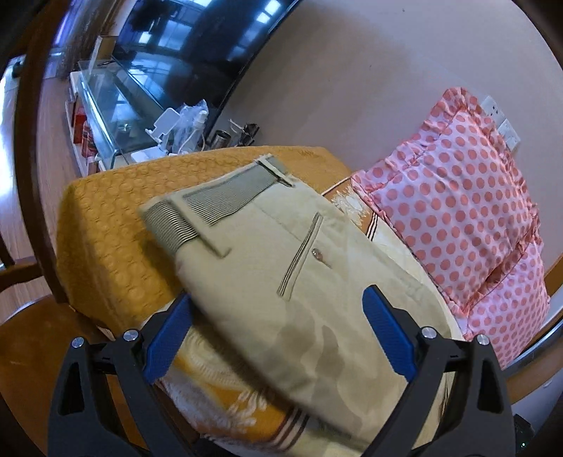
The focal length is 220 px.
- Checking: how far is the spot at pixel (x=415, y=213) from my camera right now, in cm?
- The depth is 41.7 cm.
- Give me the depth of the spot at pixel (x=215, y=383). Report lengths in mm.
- 86 mm or so.
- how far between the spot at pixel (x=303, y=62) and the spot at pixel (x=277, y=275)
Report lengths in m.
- About 0.675 m, straight-line.
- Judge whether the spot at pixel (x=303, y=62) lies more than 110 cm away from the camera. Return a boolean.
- False
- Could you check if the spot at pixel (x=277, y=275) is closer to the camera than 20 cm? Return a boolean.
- True
